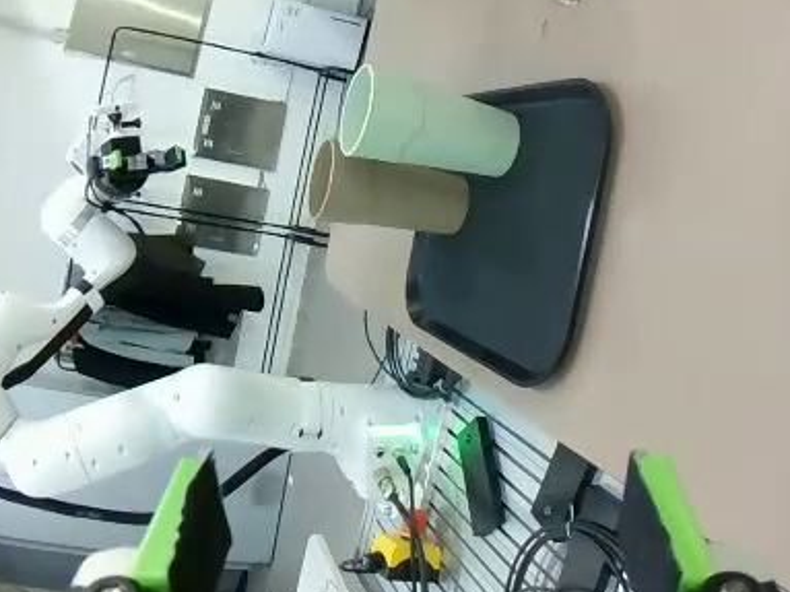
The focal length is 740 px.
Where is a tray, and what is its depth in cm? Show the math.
Pixel: (496, 287)
Edge pixels: (477, 359), (545, 85)
Span in the image = √((545 - 477)² + (359 - 85)²) = 282 px
Real span ≈ 26.6 cm
Depth = focal length · real span / span in the image = 740 · 26.6 / 282 = 69.8 cm
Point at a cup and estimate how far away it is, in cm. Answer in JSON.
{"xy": [401, 118], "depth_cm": 64.5}
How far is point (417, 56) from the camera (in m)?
1.008
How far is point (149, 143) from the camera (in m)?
4.353
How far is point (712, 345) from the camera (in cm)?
43.5
